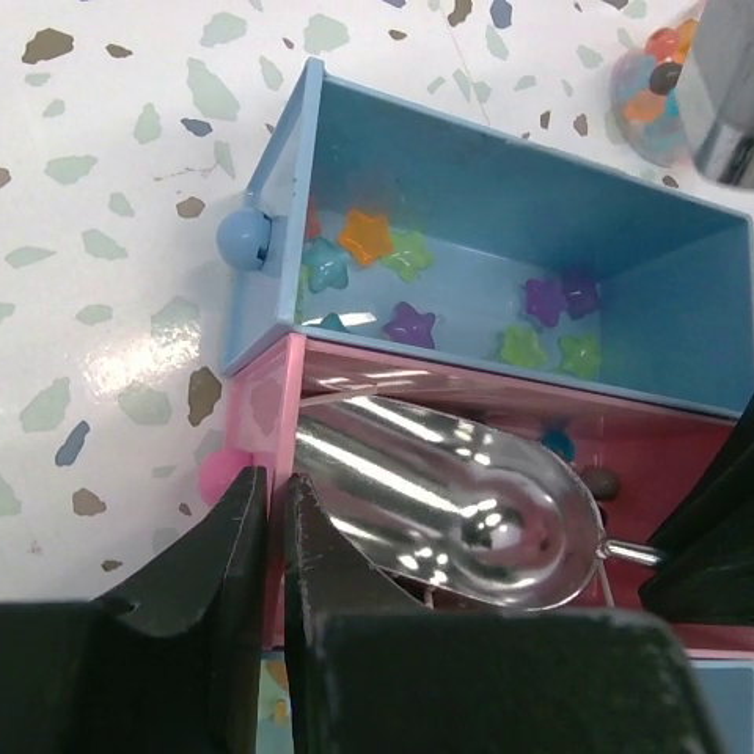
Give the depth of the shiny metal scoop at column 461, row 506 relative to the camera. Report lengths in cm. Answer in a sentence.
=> In camera coordinates, the shiny metal scoop at column 461, row 506 has a depth of 19.6 centimeters.
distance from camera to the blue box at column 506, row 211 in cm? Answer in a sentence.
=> The blue box at column 506, row 211 appears at a camera distance of 22.8 centimeters.
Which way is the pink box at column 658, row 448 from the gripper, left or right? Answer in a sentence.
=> To bring the tool in line with the pink box at column 658, row 448, nudge it right.
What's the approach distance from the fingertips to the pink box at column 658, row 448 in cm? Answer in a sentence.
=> The remaining forward travel before the fingers are even with the pink box at column 658, row 448 is 5.2 centimeters.
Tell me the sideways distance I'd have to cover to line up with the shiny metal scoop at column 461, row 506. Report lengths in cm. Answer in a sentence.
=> Centering the tool tip on the shiny metal scoop at column 461, row 506 calls for a sideways translation of 5.6 centimeters to the right.
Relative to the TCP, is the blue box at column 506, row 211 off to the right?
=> yep
